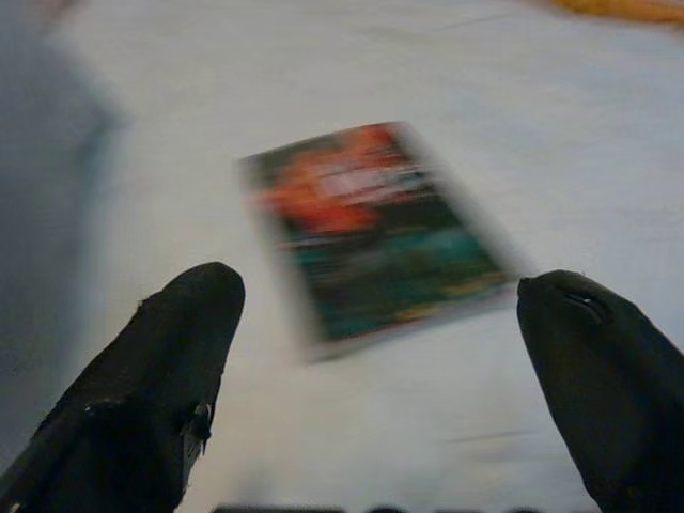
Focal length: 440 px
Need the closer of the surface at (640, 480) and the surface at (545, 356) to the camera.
It looks like the surface at (640, 480) is nearer.

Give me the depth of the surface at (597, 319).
Roughly 7.6 centimeters.

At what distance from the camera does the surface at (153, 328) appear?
About 7.0 centimeters.

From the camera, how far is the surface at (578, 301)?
The depth is 8.2 centimeters.

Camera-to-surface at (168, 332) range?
Looks like 6.9 centimeters.

